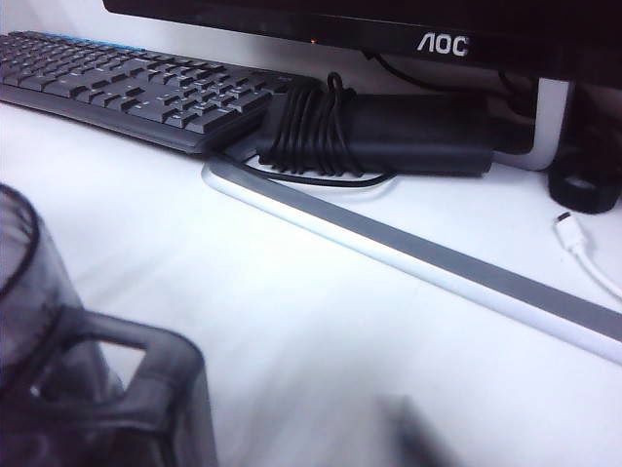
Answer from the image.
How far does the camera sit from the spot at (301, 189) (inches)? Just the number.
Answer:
10.8
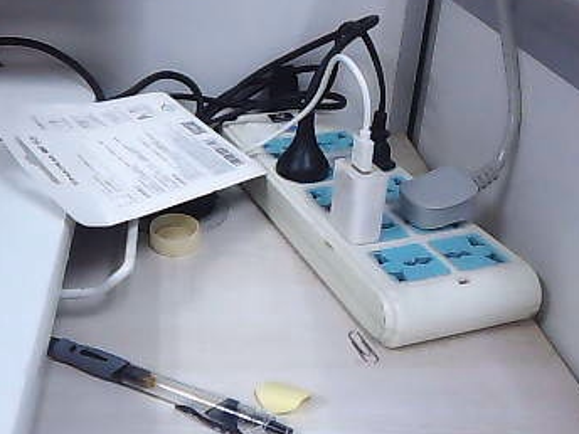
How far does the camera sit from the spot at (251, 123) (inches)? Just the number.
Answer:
23.4
